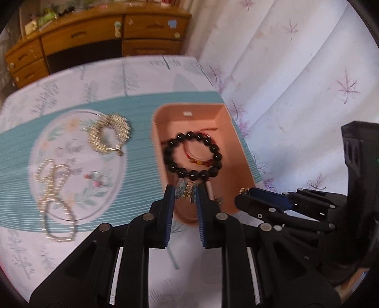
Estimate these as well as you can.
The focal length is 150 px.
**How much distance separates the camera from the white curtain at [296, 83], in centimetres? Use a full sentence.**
The estimated depth of the white curtain at [296, 83] from the camera is 23.2 cm.

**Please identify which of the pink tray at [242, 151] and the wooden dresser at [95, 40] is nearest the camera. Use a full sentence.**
Of the pink tray at [242, 151] and the wooden dresser at [95, 40], the camera is closer to the pink tray.

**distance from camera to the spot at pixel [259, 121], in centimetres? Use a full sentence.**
The image puts the spot at pixel [259, 121] at a depth of 36.5 cm.

